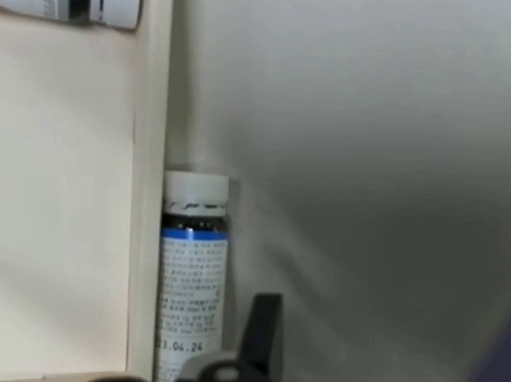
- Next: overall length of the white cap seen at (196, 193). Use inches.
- about 0.8 in
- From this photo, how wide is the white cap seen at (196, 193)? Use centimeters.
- about 1.5 cm
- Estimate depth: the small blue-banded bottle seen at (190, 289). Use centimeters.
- about 20.6 cm
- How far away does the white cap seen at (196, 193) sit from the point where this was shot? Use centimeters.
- about 20.2 cm
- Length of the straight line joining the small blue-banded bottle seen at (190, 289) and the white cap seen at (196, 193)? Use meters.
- about 0.033 m
